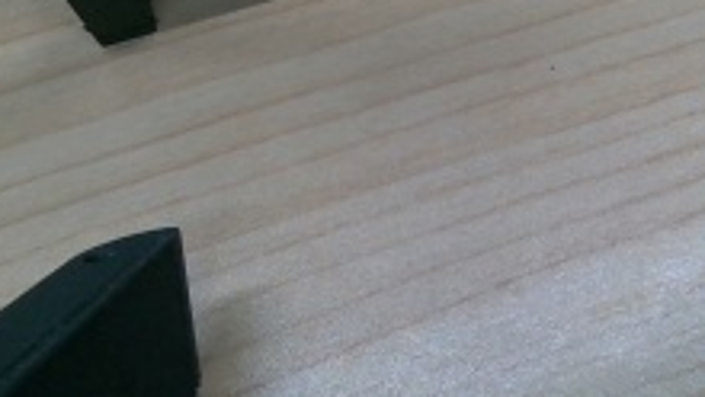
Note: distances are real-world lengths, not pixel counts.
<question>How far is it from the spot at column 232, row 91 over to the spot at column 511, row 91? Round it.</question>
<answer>The distance of the spot at column 232, row 91 from the spot at column 511, row 91 is about 4 centimetres.</answer>
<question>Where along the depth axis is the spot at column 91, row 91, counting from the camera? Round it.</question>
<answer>From where the picture was taken, the spot at column 91, row 91 is about 11 centimetres away.</answer>
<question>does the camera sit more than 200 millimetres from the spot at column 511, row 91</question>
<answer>No</answer>
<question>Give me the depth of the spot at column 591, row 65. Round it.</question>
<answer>From the lens, the spot at column 591, row 65 is about 10 centimetres away.</answer>
